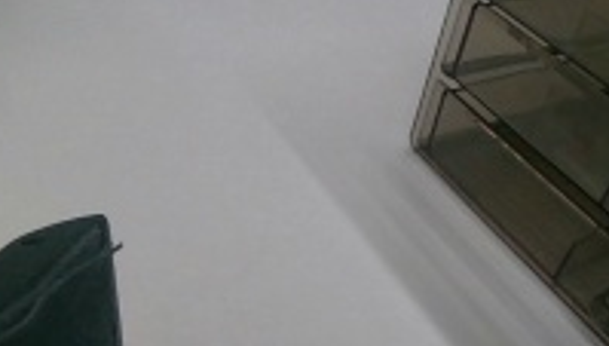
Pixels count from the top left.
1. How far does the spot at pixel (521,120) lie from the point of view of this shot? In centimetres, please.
Around 21.4cm.
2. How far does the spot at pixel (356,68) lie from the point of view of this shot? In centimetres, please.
Around 30.9cm.
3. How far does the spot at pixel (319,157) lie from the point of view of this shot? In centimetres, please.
Around 25.6cm.
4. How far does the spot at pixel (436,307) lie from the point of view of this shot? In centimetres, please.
Around 20.6cm.
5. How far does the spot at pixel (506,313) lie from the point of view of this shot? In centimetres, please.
Around 20.7cm.
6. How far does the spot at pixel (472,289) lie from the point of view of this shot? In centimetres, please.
Around 21.4cm.
